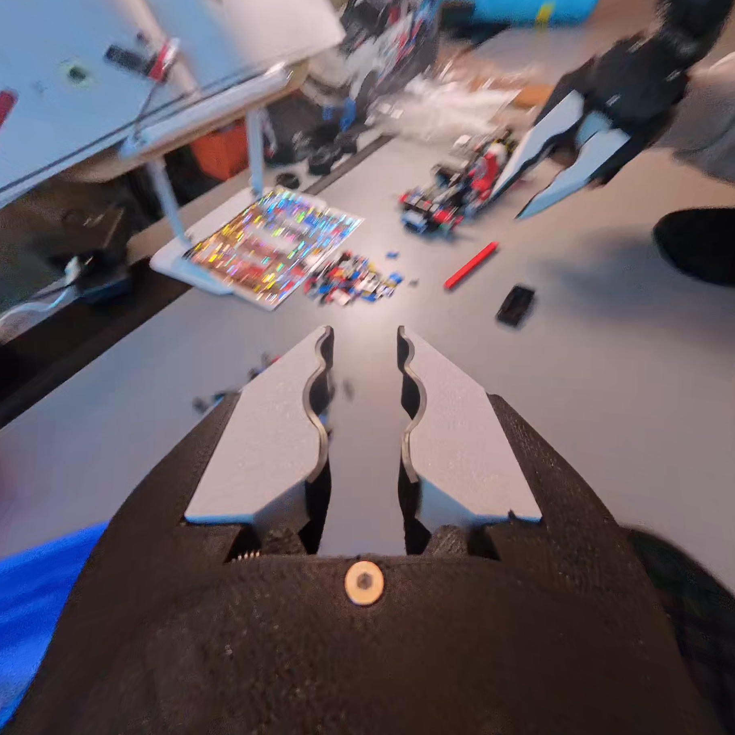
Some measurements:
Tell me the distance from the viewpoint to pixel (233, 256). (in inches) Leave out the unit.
16.6
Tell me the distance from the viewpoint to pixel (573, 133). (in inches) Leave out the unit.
12.2
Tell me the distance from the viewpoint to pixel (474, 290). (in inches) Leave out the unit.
14.6
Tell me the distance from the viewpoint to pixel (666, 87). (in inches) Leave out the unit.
10.4
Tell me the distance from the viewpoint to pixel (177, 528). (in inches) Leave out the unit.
2.4
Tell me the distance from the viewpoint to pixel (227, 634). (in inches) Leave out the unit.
1.8
